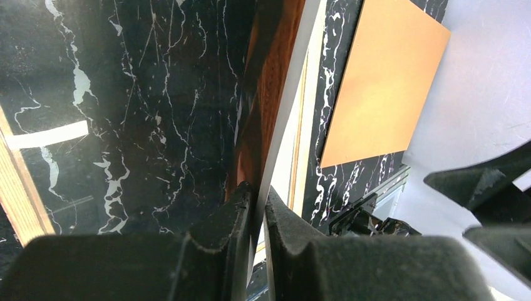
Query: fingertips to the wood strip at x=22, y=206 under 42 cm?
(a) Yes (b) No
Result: (a)
